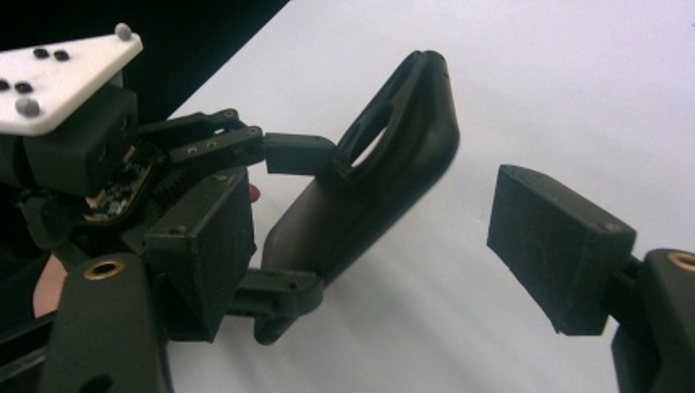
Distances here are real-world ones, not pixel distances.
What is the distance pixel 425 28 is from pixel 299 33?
171mm

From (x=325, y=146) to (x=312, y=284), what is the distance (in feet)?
0.276

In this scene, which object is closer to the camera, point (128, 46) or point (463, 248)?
point (128, 46)

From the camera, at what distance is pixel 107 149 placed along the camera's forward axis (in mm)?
145

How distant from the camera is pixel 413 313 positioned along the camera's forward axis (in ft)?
0.747

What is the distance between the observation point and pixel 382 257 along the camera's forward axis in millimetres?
255

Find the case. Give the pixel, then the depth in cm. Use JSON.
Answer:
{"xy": [369, 187], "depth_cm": 12.8}

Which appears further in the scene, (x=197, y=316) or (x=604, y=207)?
(x=604, y=207)

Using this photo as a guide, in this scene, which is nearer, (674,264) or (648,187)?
(674,264)

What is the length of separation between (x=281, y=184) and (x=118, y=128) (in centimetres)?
18.7

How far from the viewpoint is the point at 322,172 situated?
194mm

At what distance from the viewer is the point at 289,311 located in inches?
5.44

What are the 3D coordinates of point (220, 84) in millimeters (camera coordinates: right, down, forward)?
(-166, -147, 466)

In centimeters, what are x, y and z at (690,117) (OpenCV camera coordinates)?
(21.0, -4.8, 21.7)

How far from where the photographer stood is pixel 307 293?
0.136 meters

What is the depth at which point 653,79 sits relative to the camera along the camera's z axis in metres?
0.238

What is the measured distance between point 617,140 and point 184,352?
350 millimetres

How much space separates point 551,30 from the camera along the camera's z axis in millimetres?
293
